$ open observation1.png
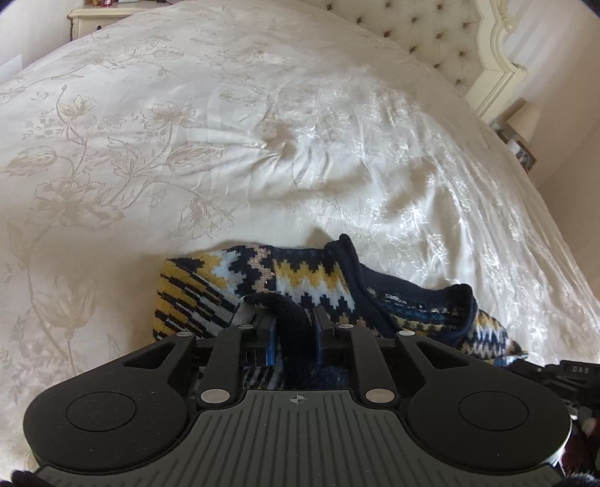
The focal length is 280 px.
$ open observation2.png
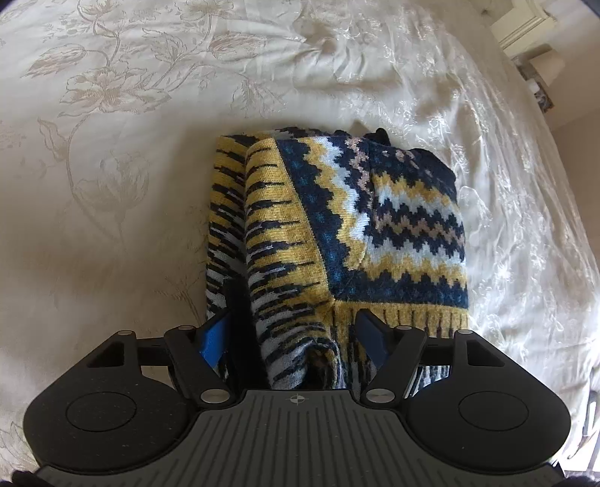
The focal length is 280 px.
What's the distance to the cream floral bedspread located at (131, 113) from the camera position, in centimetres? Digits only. 16.6
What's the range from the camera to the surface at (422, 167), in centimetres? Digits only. 23.4
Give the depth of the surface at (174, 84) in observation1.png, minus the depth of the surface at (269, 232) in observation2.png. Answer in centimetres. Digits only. 16.9
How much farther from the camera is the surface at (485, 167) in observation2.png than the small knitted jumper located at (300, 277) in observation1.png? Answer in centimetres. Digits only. 14.1
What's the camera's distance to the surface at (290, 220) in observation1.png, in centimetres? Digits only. 26.6
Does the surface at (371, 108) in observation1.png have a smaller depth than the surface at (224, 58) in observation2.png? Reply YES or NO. NO.
